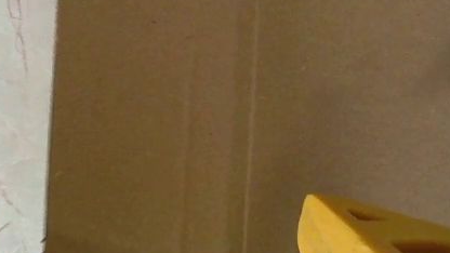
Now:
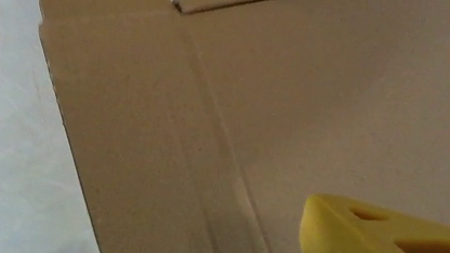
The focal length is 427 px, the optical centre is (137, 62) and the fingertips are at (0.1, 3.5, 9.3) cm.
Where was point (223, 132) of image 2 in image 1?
[247, 124]
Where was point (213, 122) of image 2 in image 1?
[240, 108]
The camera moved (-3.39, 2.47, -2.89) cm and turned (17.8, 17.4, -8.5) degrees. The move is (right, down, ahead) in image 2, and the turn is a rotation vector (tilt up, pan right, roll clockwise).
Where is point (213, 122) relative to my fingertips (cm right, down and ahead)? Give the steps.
Match in image 1: (240, 108)
Lens distortion: small
Without the rotation = (240, 108) rotated by (-17.8, -17.4, 8.5) degrees = (92, 255)
Parallax in y = 255 − 122 = 133 px
Pixels from centre = 255 − 62 = 193 px
Depth = (focal length × move down − pixels from centre × move ahead) / parallax = (427 × 2.47 − 193 × (-2.89)) / 133 = (1054.69 − (-557.77)) / 133 = 1612.46 / 133 = 12.1 cm
Right of the camera = (x − centre x) × depth / focal length = (213 − 137) × 12.1 / 427 = 2.2 cm
Down from the camera = (y − centre y) × depth / focal length = (122 − 62) × 12.1 / 427 = 1.7 cm
From the fingertips = (right, down, depth) − fingertips = (2.2, 1.7, 12.1) − (0.1, 3.5, 9.3) = (2.1, -1.8, 2.8) cm
Is that point where the fingertips would close? no
